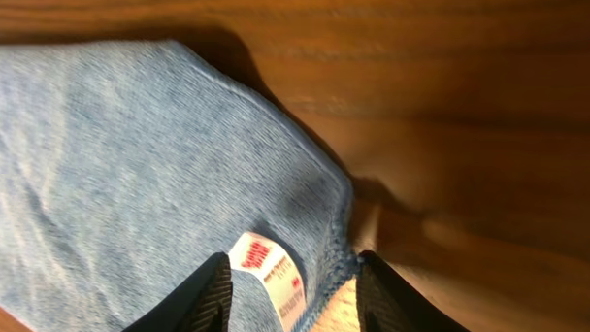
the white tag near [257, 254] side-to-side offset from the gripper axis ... left by 1.2 cm
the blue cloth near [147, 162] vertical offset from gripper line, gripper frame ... up by 1.3 cm
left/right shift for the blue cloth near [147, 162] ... left by 6.3 cm
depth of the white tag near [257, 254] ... 11.4 cm
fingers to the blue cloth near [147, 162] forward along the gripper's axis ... 5.4 cm
